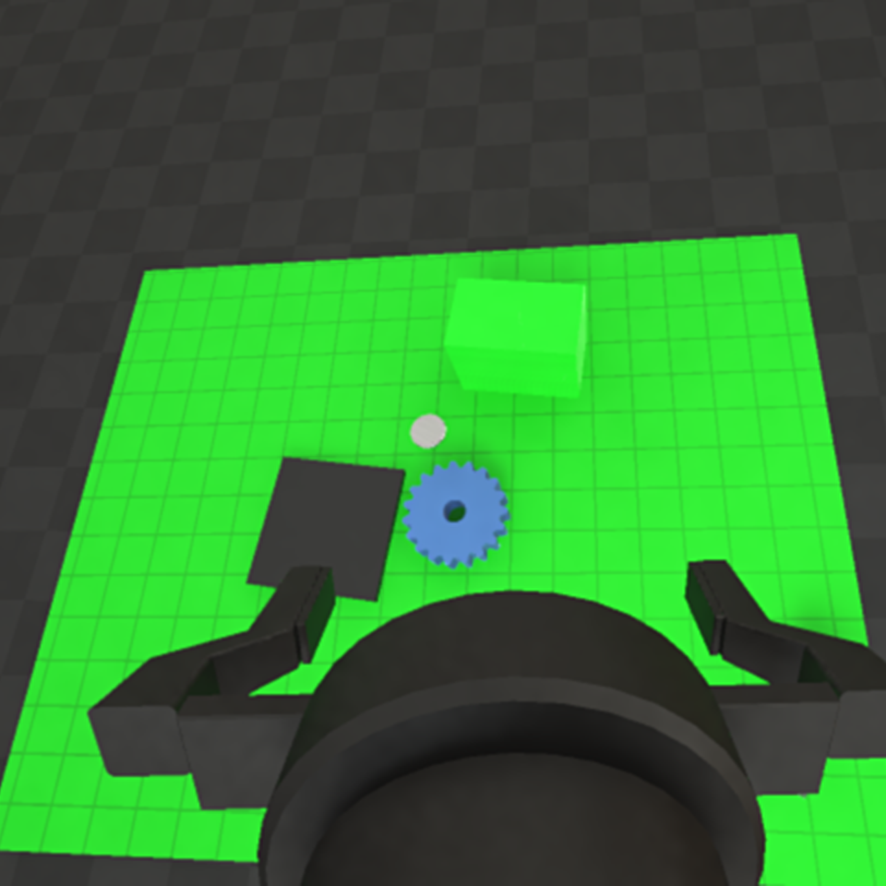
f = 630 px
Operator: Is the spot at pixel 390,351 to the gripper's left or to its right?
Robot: Left.
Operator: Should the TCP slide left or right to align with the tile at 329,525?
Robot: Left.
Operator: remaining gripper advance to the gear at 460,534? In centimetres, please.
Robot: Approx. 13.8 centimetres.
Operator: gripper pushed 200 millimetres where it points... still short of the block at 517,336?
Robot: No.
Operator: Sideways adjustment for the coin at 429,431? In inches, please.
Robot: Left by 1.8 inches.
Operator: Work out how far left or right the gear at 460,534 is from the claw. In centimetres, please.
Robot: Left by 2.6 centimetres.
